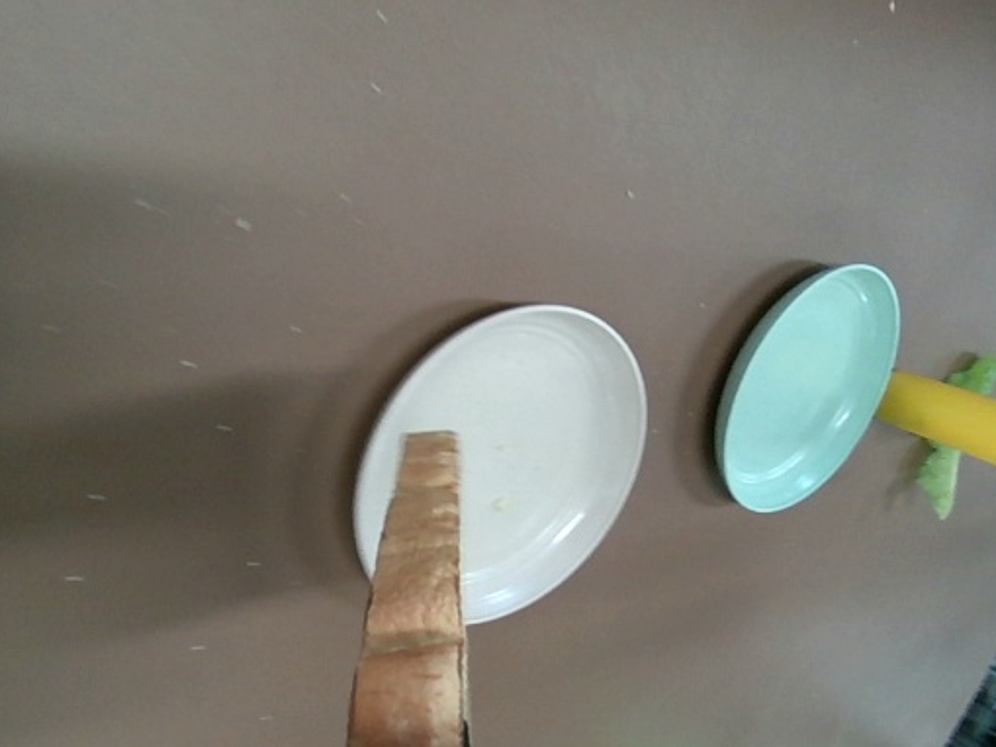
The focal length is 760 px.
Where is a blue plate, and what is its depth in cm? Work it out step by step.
Position in the image: (813, 370)
Opposite edges: (737, 499), (876, 268)
Apparent span = √((876 − 737)² + (499 − 268)²) = 270 px
True span ≈ 19.7 cm
Depth = focal length × true span ÷ apparent span = 760 × 19.7 ÷ 270 = 55.5 cm
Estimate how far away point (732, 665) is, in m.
0.760
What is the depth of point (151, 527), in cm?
35.4
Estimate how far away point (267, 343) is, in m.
0.348
